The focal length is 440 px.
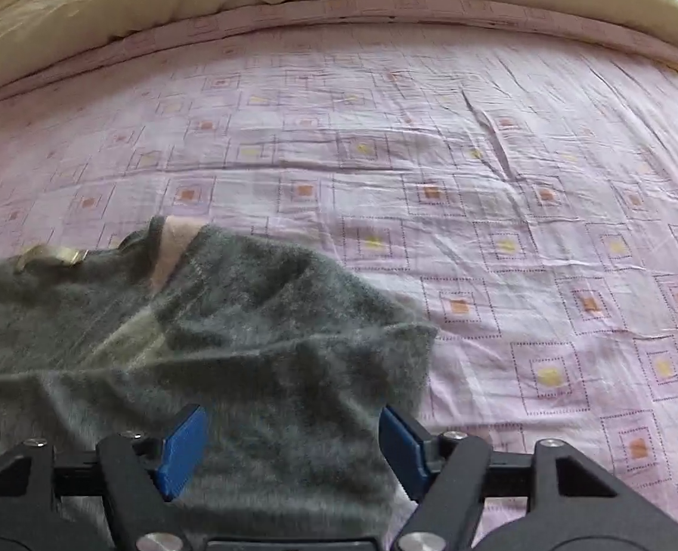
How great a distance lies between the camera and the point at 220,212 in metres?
0.270

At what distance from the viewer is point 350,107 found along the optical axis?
1.120ft

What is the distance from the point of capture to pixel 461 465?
0.263ft

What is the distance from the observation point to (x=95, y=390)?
0.183 metres

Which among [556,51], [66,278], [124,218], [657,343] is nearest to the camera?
[657,343]

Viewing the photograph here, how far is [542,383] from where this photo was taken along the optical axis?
7.64 inches

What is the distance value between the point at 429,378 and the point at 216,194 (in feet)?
0.585

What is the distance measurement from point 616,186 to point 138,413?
0.340 meters

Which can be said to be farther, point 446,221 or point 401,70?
point 401,70

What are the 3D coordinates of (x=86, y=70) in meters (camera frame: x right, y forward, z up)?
(-0.317, 0.467, 0.275)

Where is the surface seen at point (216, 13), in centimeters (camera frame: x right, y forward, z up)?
(-14.1, 46.6, 32.7)

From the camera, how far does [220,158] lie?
0.304m

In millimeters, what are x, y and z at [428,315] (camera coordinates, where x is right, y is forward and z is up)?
(45, 220, -20)

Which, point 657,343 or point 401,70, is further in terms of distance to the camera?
point 401,70

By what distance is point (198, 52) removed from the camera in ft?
1.465

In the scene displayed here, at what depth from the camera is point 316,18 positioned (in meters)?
0.459

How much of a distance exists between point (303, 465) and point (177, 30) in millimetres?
512

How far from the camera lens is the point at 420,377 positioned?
7.45 inches

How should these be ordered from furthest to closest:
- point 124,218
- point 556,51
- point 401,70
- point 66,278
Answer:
point 556,51
point 401,70
point 124,218
point 66,278

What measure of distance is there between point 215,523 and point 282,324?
0.316ft

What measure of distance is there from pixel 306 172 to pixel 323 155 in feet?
0.067

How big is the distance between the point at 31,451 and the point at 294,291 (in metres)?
0.156

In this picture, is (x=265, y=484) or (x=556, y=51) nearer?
(x=265, y=484)
